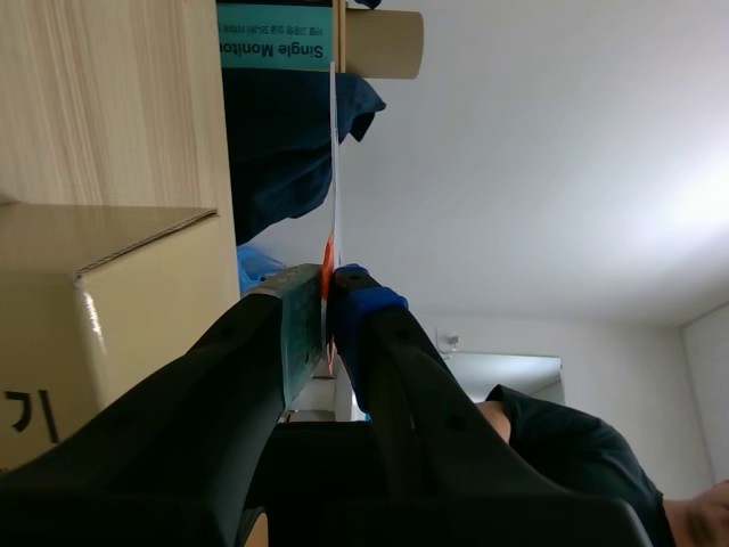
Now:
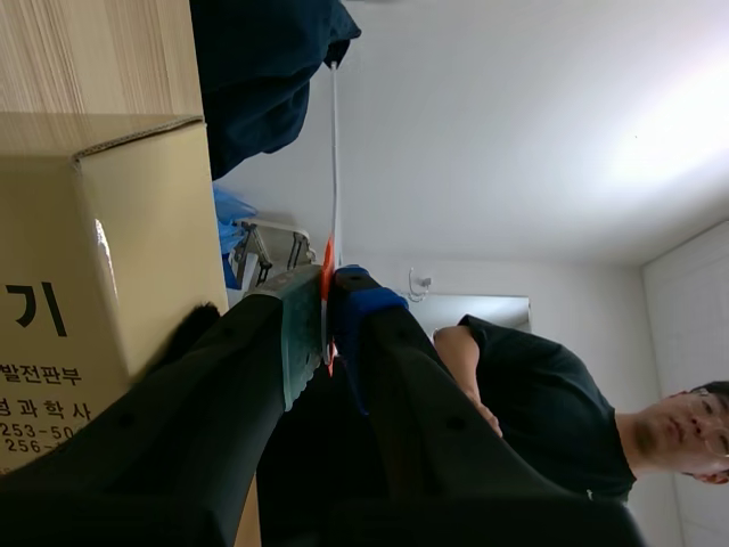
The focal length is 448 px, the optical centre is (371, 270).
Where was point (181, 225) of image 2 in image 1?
[188, 318]
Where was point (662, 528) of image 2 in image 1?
out of view
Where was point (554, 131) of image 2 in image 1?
[581, 192]
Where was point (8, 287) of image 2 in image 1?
[7, 393]
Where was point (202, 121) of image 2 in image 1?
[216, 213]
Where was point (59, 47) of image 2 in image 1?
[95, 138]
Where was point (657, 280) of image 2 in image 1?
[699, 343]
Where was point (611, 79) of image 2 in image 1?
[637, 142]
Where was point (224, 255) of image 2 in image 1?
hidden
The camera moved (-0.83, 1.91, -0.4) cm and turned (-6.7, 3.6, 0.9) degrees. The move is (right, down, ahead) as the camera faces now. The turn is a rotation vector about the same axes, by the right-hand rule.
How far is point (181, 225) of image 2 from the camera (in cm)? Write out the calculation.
Same point in image 1: (188, 318)
Lens distortion: small
Without the rotation = (188, 318) rotated by (6.7, -3.6, -0.9) degrees = (156, 269)
Disparity in y = 269 - 225 = 44 px
Pixels from centre = 269 - 270 = -1 px
Depth = (focal length · move down - pixels from centre · move ahead) / disparity = (448 · 1.91 - (-1) · (-0.4)) / 44 = (855.68 - 0.4) / 44 = 855.28 / 44 = 19.4 cm
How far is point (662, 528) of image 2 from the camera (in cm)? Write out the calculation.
Same point in image 1: out of view, so can't triangulate
Estimated depth ≈ 204.8 cm
